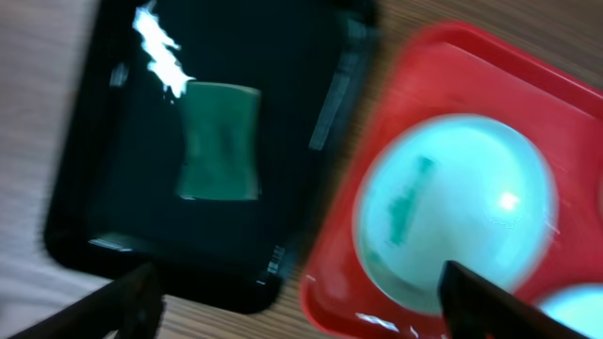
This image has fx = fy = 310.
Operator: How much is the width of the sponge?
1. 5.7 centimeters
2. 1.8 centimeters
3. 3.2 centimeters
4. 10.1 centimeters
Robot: 1
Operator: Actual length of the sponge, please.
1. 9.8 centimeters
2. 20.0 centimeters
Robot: 1
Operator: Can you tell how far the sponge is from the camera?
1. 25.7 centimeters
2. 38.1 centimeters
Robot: 1
